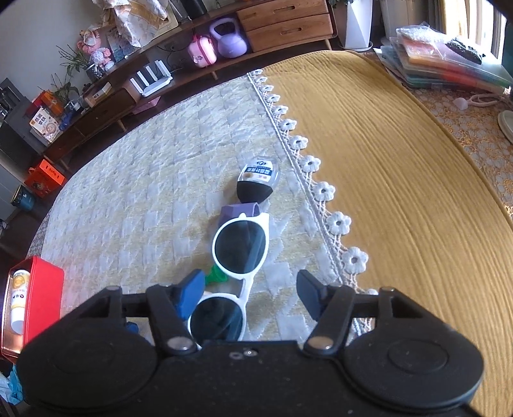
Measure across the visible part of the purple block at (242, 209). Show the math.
True size ≈ 3.7 cm
Edge pixels: (219, 217), (258, 205)
Size in the image = sqrt((258 - 219)^2 + (217 - 205)^2) = 41 px
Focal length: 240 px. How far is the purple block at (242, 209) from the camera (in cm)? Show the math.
Distance = focal length * true size / size in the image = 240 * 3.7 / 41 = 21.7 cm
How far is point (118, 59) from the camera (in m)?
1.24
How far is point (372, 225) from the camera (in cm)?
17.7
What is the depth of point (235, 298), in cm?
16.0
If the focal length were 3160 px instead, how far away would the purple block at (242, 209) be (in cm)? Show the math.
Distance = focal length * true size / size in the image = 3160 * 3.7 / 41 = 285.2 cm
